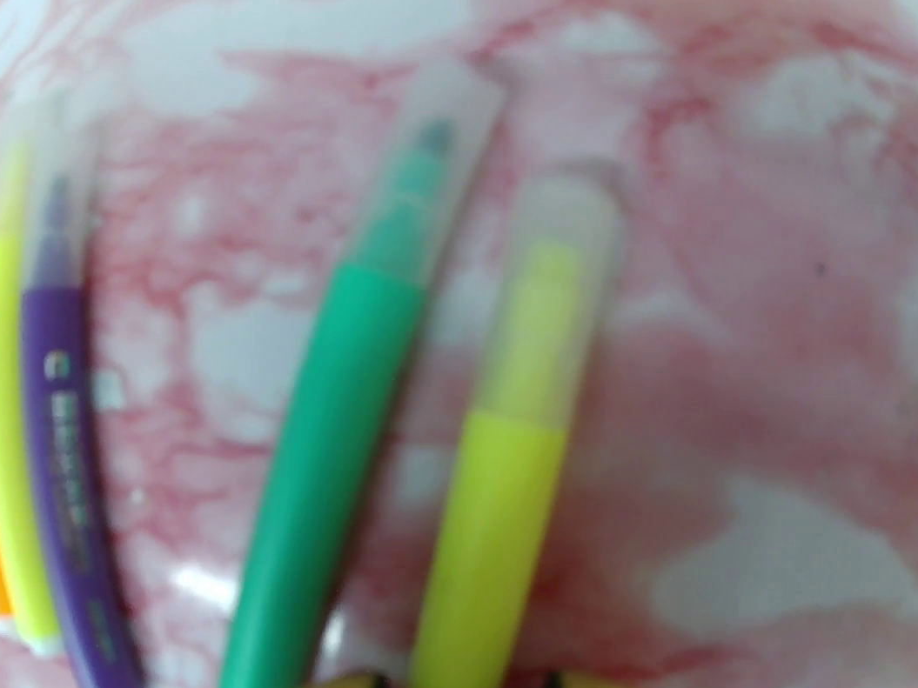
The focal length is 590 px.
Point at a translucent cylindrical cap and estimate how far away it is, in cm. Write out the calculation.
Location: (566, 227)
Edge pixels: (505, 286), (599, 306)
Span in the image = sqrt((599 - 505)^2 + (306 - 286)^2) = 96 px
Real span ≈ 1.5 cm
Distance from the camera = focal length * real span / span in the image = 590 * 1.5 / 96 = 9.2 cm
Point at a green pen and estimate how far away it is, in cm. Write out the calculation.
Location: (373, 308)
Edge pixels: (298, 375), (389, 406)
Span in the image = sqrt((389 - 298)^2 + (406 - 375)^2) = 96 px
Real span ≈ 1.5 cm
Distance from the camera = focal length * real span / span in the image = 590 * 1.5 / 96 = 9.2 cm
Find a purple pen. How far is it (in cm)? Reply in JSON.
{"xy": [63, 471], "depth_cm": 9.4}
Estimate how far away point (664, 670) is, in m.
0.093
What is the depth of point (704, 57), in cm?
8.3
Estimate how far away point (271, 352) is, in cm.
9.7
